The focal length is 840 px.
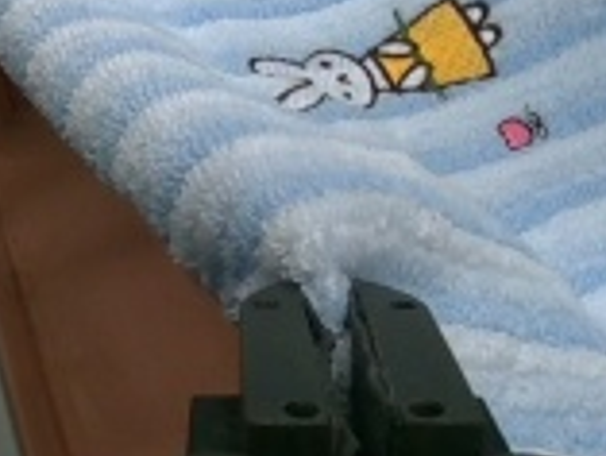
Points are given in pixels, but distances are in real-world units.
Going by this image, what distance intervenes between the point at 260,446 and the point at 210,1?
15.0 cm

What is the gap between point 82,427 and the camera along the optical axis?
0.221 metres

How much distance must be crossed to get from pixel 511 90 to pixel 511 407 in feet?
0.278

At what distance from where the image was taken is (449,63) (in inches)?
8.07

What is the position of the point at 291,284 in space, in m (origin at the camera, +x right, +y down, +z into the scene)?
(-0.002, 0.008, 0.123)

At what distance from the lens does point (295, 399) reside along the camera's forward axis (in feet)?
0.271

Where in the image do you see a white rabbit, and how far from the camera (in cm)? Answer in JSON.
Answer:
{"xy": [318, 79], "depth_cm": 20.0}

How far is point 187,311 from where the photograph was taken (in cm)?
25.2

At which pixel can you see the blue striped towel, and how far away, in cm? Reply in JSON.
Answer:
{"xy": [499, 133], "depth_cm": 19.7}

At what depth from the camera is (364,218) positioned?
0.136 meters

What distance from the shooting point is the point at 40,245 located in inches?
10.42

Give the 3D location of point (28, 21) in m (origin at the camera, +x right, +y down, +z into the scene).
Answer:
(-0.057, -0.042, 0.173)

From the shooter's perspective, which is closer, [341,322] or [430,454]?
[430,454]

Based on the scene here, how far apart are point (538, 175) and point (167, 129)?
0.287ft

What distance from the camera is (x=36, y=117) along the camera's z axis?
305mm

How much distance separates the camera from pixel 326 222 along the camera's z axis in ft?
0.424

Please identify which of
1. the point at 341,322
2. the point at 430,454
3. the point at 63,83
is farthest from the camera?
the point at 63,83
